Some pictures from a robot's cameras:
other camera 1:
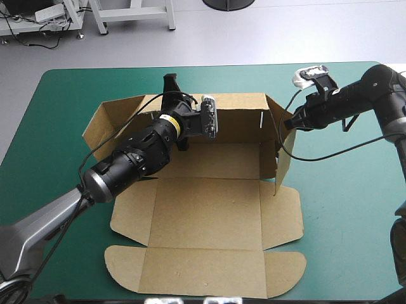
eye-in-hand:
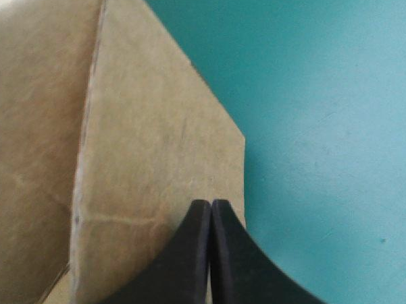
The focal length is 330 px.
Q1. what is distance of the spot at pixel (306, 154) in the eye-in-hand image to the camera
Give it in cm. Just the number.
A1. 29.2

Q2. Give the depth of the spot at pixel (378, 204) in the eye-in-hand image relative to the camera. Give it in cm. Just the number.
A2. 27.0

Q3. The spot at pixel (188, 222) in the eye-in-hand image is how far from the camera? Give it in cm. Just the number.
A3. 10.0

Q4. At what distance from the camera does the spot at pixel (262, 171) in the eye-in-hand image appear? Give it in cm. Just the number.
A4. 30.3

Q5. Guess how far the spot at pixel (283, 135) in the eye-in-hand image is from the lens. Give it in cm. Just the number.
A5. 30.1

